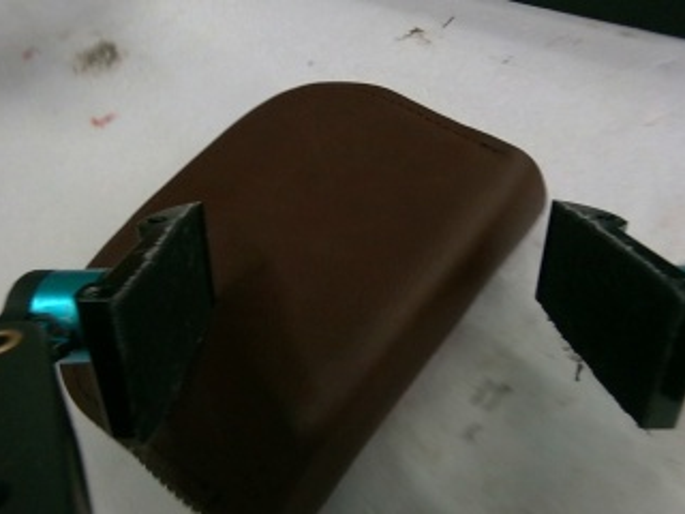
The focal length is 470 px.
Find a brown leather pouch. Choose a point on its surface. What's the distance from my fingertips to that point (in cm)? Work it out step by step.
Where the fingertips would meet: at (374, 283), depth ≈ 11.2 cm
Brown leather pouch: at (373, 204), depth ≈ 10.4 cm
Ahead = object depth − fingertip depth = 10.4 − 11.2 = -0.8 cm
Right of the fingertips ≈ -0.1 cm
Down from the fingertips ≈ -1.8 cm
Straight-line distance = √(ahead² + right² + down²) = √((-0.8)² + (-0.1)² + (-1.8)²) = 2.0 cm
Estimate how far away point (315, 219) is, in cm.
10.6
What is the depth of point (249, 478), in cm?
8.2
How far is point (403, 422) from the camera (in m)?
0.106
